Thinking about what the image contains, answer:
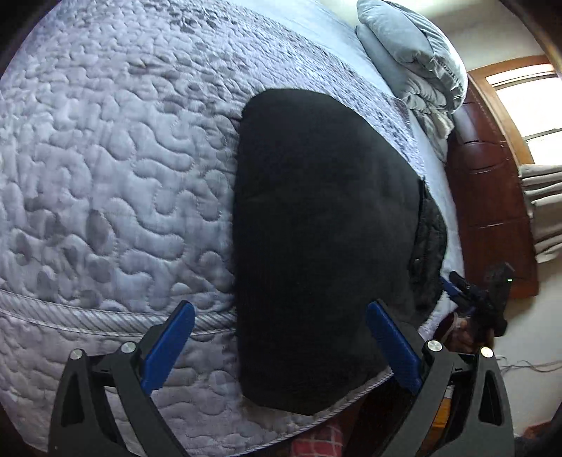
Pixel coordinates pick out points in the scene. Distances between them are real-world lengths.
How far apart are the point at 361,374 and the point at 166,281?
0.149 m

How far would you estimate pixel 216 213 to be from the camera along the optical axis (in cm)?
15.7

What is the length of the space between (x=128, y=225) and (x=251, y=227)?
82mm

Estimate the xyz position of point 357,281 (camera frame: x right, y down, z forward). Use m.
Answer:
(0.047, 0.026, 0.122)

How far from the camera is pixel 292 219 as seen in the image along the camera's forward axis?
0.123 meters

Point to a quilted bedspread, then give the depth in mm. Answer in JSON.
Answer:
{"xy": [105, 176], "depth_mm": 105}

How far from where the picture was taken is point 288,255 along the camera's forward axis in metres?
0.120

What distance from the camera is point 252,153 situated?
14.8 cm

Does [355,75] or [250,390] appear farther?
[355,75]

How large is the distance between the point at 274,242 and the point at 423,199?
173 mm

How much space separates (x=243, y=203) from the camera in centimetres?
14.4

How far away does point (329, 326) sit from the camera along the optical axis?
0.112 meters

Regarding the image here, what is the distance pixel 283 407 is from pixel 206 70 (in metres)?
0.313

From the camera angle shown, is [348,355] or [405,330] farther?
[348,355]

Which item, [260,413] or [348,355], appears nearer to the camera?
[348,355]

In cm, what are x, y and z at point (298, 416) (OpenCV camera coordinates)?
(1.9, 18.5, 16.8)

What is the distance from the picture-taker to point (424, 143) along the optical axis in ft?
2.492

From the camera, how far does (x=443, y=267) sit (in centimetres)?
57.1
